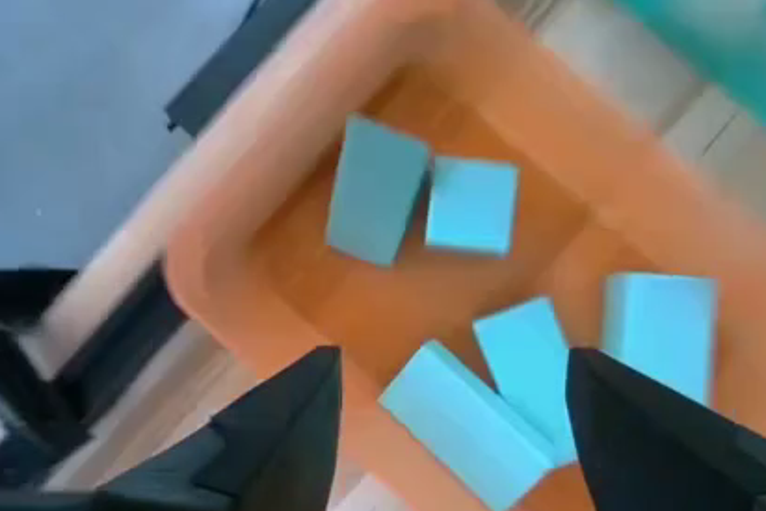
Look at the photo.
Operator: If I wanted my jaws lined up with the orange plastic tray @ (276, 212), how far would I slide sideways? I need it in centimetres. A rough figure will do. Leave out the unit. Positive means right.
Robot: -6
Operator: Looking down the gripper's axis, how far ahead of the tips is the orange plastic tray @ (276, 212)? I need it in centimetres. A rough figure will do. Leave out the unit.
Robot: 13
